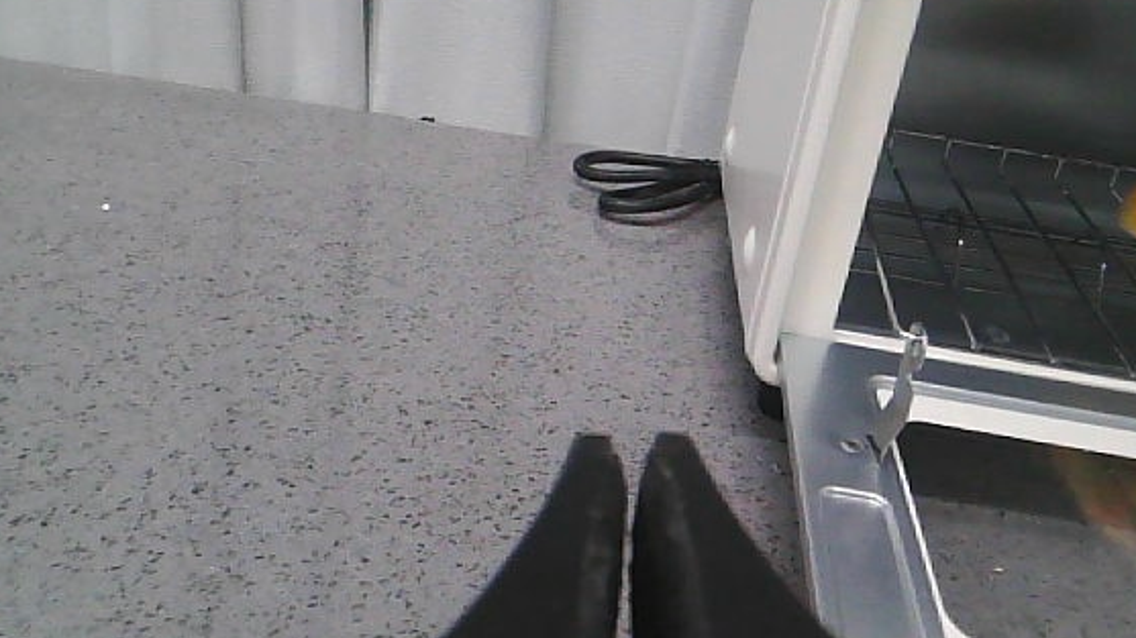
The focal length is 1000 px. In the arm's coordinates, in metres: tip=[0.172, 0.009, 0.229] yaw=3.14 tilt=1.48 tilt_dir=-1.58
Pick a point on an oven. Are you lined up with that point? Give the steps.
Oven: at (1004, 29)
Spot straight below the gripper: below the image
Offset right in the image: about 0.187 m
Offset up in the image: about 0.390 m
Image right, in the arm's axes = (cos(yaw), sin(yaw)) = (cos(3.14), sin(3.14)) = (-1.000, 0.002)
Image up, in the arm's axes = (-sin(yaw), cos(yaw)) = (-0.002, -1.000)
Move = offset right * image right + offset up * image up = 0.187 * (-1.000, 0.002) + 0.390 * (-0.002, -1.000) = (-0.188, -0.390) m
Goal = tip + move = (0.172, 0.009) + (-0.188, -0.390) = (-0.016, -0.381) m
Distance to move = sqrt((-0.188)^2 + (-0.390)^2) = 0.433 m
Lined up (within 0.02 m)? 0.433 >= 0.02, so no
